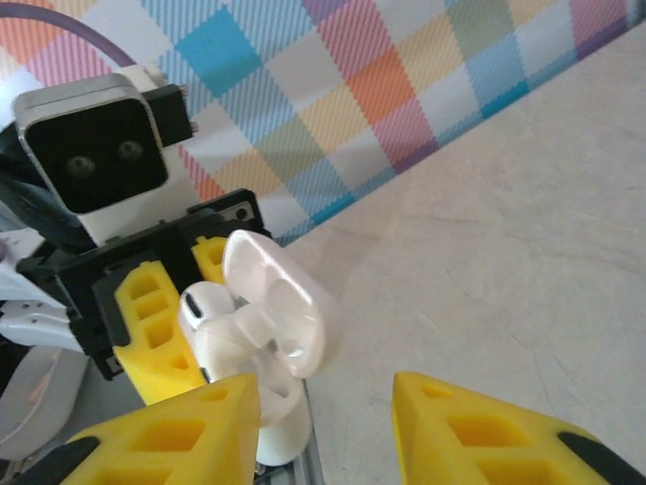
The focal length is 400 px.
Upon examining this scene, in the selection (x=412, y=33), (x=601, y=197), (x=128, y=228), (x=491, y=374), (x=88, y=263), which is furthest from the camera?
(x=412, y=33)

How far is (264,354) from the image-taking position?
106mm

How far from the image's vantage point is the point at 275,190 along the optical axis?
0.686 meters

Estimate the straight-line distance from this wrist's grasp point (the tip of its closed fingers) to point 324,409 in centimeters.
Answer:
37.8

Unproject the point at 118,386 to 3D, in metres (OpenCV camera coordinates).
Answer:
(-0.341, 0.243, 0.671)

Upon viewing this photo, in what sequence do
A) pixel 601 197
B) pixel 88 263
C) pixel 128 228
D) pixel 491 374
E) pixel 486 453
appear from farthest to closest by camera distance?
pixel 601 197 > pixel 491 374 > pixel 128 228 > pixel 88 263 > pixel 486 453

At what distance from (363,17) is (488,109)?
273mm

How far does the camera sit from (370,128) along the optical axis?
0.656 m

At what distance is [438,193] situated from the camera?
569 millimetres

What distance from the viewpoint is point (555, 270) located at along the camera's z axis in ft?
1.315

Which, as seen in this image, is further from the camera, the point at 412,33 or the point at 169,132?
the point at 412,33

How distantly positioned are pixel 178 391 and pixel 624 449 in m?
0.329

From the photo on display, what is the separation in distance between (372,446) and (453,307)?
0.548ft

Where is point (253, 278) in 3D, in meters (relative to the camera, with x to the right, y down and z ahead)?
(-0.020, 0.011, 0.124)

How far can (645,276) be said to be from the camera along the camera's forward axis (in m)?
0.352

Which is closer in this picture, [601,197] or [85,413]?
[601,197]

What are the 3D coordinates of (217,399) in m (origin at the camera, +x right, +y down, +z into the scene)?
(-0.020, 0.031, 0.078)

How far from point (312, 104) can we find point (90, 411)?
0.628 metres

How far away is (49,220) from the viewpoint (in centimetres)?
21.5

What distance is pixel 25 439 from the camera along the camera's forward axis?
0.630 meters

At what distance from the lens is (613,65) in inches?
21.61

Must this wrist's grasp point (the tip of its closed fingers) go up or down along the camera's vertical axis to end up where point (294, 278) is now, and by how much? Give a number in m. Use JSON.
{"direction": "up", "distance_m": 0.026}

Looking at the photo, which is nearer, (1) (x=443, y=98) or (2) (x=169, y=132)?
(2) (x=169, y=132)

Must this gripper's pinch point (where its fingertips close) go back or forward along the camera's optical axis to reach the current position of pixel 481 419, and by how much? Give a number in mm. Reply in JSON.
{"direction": "back", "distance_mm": 23}

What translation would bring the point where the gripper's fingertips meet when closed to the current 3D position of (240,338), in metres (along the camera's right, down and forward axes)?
(-0.022, -0.010, 0.013)

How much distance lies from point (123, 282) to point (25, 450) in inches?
28.09

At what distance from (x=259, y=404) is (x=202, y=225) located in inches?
3.87
